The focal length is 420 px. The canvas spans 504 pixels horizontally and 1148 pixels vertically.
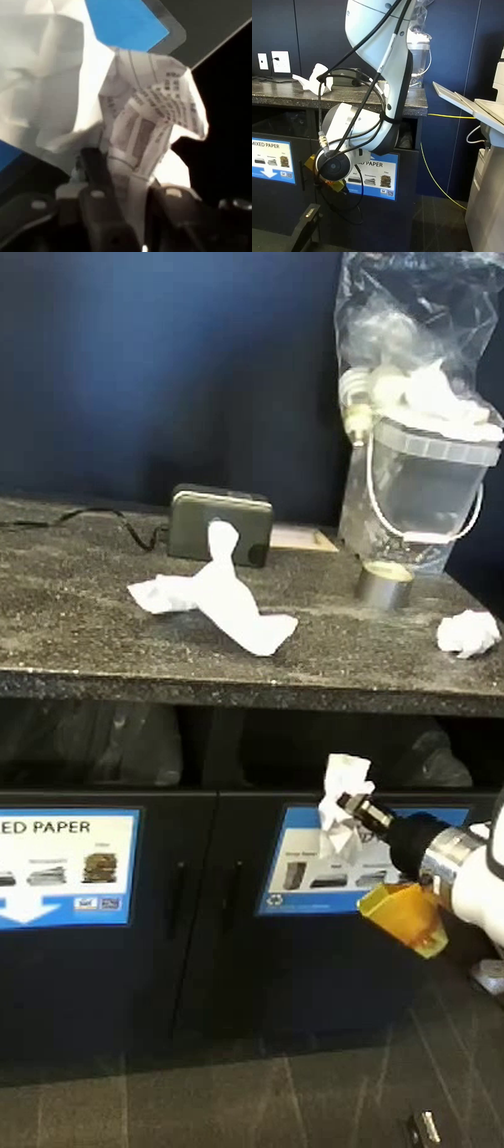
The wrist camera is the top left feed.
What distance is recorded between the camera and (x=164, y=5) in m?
0.21

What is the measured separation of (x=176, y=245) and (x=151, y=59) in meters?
0.07

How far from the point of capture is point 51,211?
118 millimetres

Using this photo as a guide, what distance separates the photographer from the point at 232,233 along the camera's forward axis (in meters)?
0.11

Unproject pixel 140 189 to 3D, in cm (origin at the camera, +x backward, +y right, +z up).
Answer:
(-14.8, 0.5, -2.2)

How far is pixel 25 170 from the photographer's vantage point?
18.7 cm

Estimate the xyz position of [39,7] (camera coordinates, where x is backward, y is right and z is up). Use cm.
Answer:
(-14.2, -3.0, 4.2)

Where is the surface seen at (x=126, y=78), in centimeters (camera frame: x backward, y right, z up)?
(-15.6, 0.0, 1.7)

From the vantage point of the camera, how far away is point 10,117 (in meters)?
0.16

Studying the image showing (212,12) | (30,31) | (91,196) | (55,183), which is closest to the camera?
(91,196)

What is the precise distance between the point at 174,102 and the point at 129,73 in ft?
0.06

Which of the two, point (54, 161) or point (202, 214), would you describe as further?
point (54, 161)

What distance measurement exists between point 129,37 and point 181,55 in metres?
0.03

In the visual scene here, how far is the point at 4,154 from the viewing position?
185 millimetres

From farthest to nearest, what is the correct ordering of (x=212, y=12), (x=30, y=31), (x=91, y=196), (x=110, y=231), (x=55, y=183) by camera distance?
1. (x=212, y=12)
2. (x=55, y=183)
3. (x=30, y=31)
4. (x=91, y=196)
5. (x=110, y=231)

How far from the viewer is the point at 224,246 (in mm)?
103

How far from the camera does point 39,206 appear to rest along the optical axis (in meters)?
0.12

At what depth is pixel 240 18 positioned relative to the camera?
221 millimetres

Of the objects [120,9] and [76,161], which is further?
[120,9]

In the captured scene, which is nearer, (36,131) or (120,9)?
(36,131)

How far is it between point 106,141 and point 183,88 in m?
0.03

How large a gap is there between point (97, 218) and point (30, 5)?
0.08 m

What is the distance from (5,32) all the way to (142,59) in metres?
0.05
